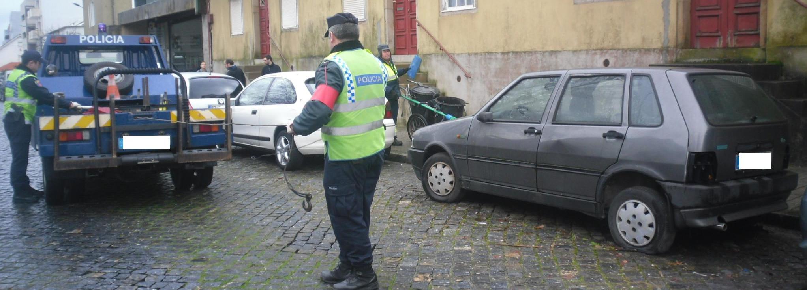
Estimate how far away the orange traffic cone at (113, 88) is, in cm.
764.1
